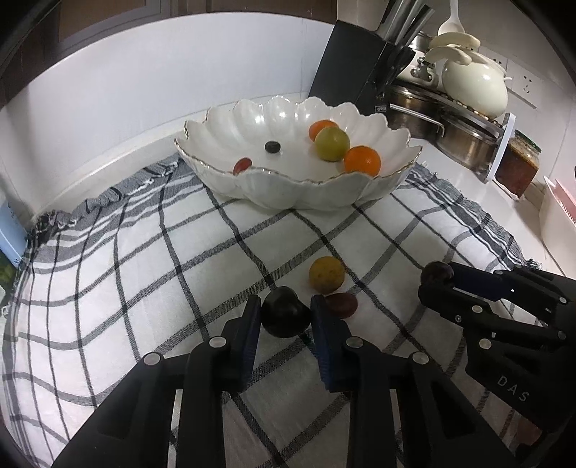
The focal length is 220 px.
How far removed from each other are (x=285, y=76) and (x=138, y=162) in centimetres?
32.4

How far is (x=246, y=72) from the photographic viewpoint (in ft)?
1.01

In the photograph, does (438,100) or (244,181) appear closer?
(244,181)

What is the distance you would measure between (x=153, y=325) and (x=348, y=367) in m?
0.14

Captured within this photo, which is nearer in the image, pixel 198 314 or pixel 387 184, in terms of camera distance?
pixel 198 314

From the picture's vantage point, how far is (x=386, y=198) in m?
0.24

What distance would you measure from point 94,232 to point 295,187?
0.26m

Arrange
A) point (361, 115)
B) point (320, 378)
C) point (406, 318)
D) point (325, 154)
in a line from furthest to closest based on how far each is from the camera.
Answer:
point (361, 115) > point (325, 154) > point (406, 318) > point (320, 378)

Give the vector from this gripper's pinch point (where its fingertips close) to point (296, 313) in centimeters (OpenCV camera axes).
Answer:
(0.6, 0.2, -1.5)

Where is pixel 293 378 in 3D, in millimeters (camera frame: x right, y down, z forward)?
(5, 83, 119)

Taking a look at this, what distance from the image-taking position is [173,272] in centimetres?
17.1

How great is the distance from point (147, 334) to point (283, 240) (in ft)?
0.46

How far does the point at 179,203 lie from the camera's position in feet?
0.76

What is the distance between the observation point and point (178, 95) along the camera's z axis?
264 mm

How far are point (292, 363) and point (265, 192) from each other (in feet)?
0.39

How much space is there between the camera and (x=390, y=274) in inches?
6.71

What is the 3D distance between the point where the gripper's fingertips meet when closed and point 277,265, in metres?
0.05

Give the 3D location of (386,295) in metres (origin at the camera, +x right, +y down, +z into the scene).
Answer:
(0.079, 0.040, 0.158)

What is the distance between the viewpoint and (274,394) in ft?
0.37

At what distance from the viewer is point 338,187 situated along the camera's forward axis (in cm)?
14.9

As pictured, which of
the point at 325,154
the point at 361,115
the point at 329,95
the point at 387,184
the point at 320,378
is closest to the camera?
the point at 320,378

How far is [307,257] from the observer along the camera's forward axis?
7.20 inches

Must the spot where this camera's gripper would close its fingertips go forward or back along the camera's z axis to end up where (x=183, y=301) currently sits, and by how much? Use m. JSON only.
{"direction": "forward", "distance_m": 0.023}

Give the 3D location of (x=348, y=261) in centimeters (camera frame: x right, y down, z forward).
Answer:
(5.3, 1.4, 18.0)

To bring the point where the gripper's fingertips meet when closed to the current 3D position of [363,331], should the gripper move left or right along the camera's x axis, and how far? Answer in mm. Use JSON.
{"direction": "right", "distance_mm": 54}

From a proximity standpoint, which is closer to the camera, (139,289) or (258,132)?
(139,289)

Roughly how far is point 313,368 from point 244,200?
0.18 metres
